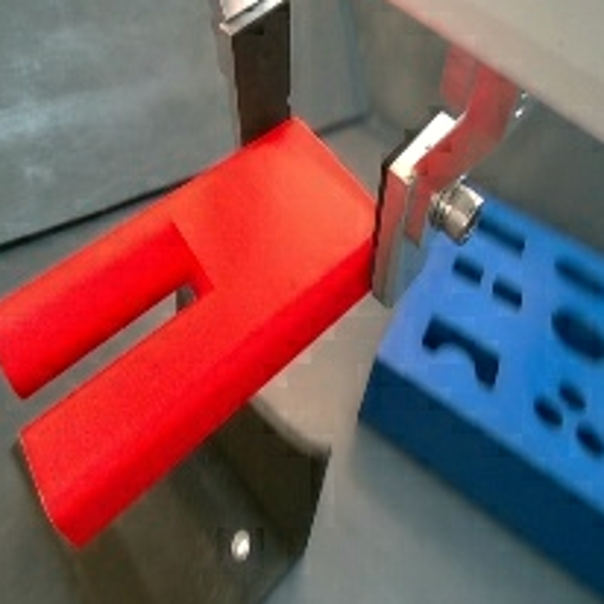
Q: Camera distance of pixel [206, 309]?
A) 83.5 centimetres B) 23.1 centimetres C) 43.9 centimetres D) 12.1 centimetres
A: D
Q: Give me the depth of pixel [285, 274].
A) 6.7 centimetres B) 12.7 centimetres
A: B
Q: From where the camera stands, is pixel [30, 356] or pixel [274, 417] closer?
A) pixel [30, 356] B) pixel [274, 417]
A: A
